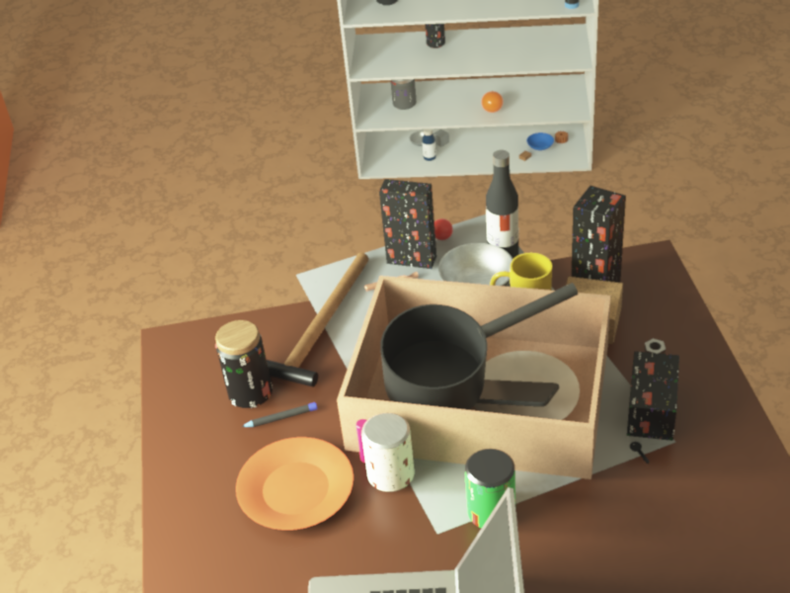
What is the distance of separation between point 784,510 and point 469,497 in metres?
0.476

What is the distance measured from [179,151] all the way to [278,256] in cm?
75.2

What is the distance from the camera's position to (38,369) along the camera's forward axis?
3491 mm

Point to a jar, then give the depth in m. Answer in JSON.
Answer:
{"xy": [243, 364], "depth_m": 1.950}

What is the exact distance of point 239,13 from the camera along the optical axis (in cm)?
503.3

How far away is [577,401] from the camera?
6.407ft

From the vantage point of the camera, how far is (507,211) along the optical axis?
2178 mm

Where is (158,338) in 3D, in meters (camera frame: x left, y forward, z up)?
(0.435, 2.177, -0.077)

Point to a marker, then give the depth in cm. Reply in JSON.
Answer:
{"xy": [281, 415], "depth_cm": 199.4}

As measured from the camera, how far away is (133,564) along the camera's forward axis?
293.8cm

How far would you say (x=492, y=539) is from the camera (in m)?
1.620

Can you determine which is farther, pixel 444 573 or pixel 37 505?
pixel 37 505

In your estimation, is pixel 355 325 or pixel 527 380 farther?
pixel 355 325

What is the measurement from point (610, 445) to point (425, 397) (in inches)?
12.42

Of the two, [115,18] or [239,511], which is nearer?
[239,511]

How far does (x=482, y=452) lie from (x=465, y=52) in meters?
2.349

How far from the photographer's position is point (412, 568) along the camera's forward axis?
175.7cm

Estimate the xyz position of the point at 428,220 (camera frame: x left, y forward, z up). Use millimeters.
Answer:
(-61, 2184, 139)

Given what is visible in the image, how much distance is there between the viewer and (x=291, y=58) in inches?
185.70
